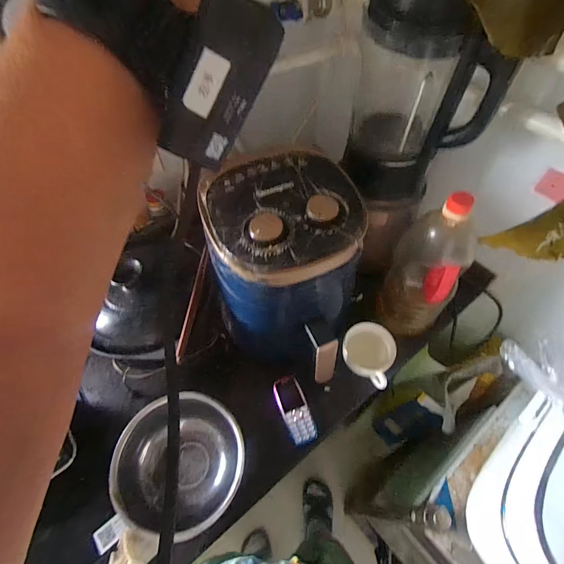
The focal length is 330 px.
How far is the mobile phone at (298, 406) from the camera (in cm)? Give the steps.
Opposite edges: (280, 378), (308, 443)
Actual size across the view: about 11.8 cm
Apparent size = sqrt((308 - 280)^2 + (443 - 378)^2) = 71 px
Depth = focal length * actual size / apparent size = 330 * 11.8 / 71 = 54.8 cm
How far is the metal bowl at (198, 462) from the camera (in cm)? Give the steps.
Opposite edges: (181, 392), (180, 543)
Actual size across the view: about 22.6 cm
Apparent size = sqrt((181 - 180)^2 + (543 - 392)^2) = 151 px
Depth = focal length * actual size / apparent size = 330 * 22.6 / 151 = 49.4 cm
